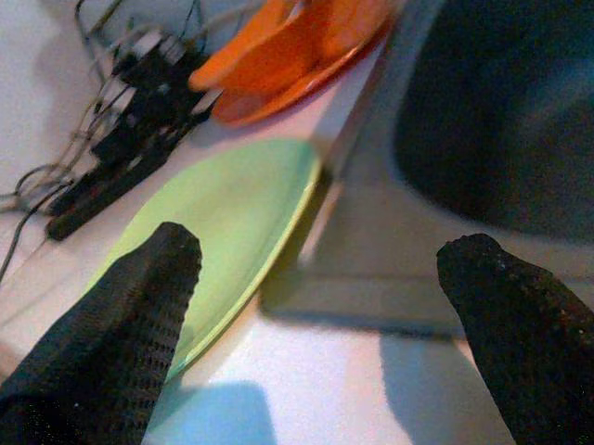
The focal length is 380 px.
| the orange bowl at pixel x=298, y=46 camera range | 13.4 inches |
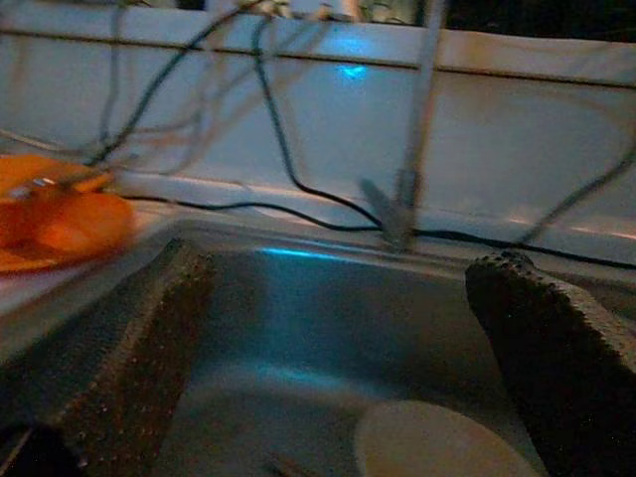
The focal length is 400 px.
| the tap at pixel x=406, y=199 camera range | 17.3 inches |
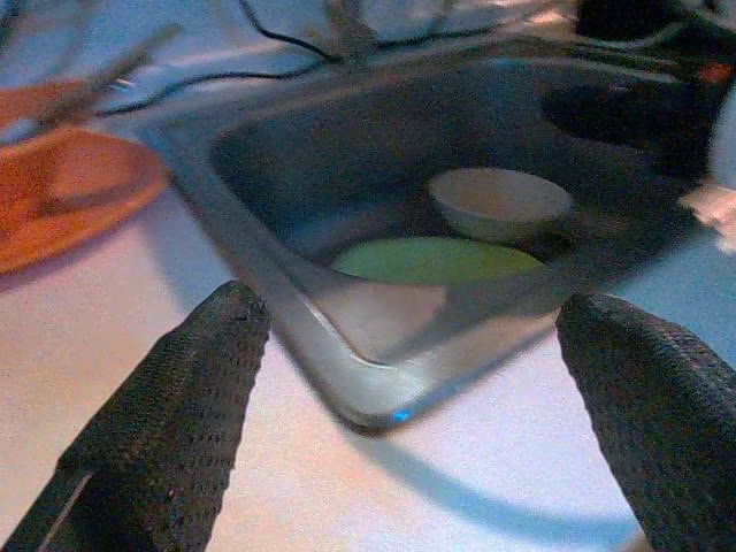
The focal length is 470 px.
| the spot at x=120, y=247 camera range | 11.3 inches |
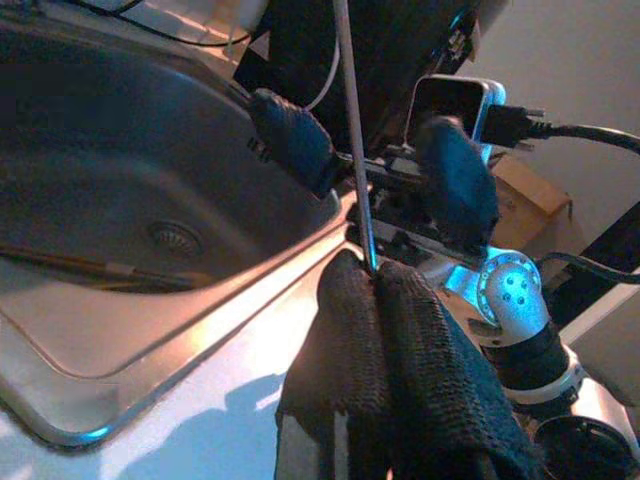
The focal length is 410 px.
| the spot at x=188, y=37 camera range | 27.3 inches |
